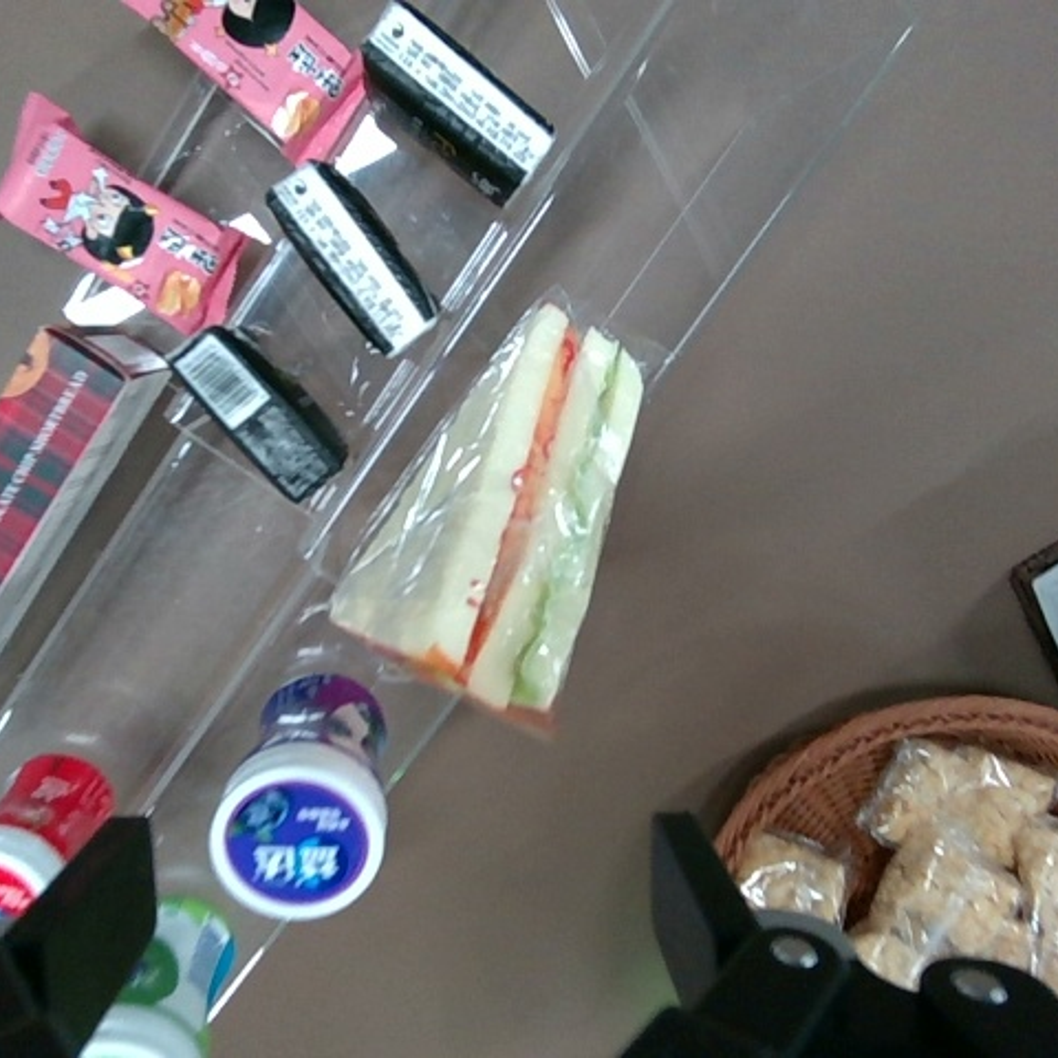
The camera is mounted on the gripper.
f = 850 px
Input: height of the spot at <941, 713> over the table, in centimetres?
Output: 5.5 centimeters
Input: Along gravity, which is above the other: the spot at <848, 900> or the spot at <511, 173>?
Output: The spot at <511, 173>
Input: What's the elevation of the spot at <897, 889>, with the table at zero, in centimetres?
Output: 6.3 centimeters
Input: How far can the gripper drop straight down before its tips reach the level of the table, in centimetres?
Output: 33.5 centimeters
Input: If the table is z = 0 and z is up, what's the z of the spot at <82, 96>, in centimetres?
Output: 0.0 centimeters
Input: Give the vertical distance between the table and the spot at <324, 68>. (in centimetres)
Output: 6.8 centimeters
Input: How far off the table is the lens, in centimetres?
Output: 47.4 centimeters
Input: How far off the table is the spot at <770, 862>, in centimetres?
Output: 4.6 centimeters
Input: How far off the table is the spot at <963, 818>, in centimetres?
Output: 4.8 centimeters
